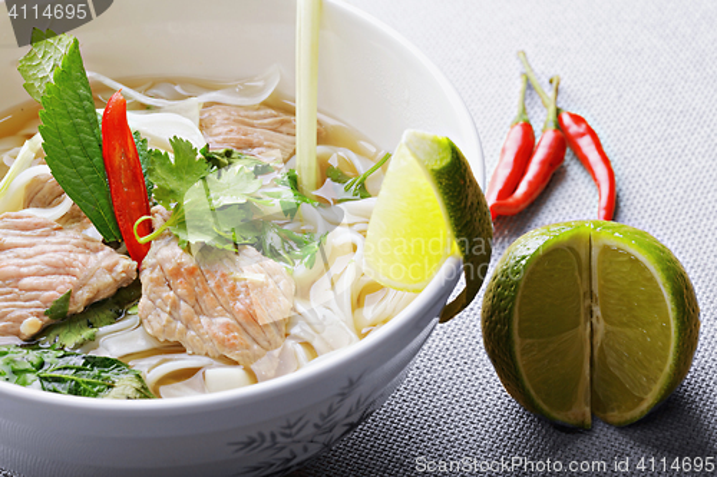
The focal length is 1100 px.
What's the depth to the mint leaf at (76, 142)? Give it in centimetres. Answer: 27.6 centimetres from the camera.
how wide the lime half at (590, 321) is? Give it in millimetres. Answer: Close to 51 millimetres.
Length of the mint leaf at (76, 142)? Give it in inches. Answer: 2.1 inches.
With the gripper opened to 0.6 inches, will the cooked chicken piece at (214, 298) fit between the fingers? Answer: No.
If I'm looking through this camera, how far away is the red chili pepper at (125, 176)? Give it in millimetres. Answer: About 272 millimetres.
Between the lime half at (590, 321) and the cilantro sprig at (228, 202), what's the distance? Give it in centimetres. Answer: My estimate is 9.6 centimetres.
